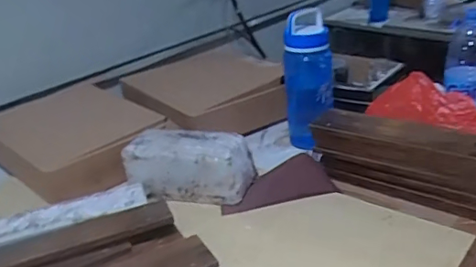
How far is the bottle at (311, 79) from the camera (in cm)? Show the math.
Edge pixels: (304, 8), (313, 150)
True size ≈ 30.8 cm
Size in pixels = √((313 - 304)² + (150 - 8)²) = 142 px
Focal length ≈ 520 px
Distance = focal length · true size / size in pixels = 520 · 30.8 / 142 = 112.8 cm
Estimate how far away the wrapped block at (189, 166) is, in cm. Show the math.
Edge pixels: (122, 161), (256, 169)
True size ≈ 24.9 cm
Size in pixels = √((256 - 122)² + (169 - 161)²) = 134 px
Distance = focal length · true size / size in pixels = 520 · 24.9 / 134 = 96.6 cm
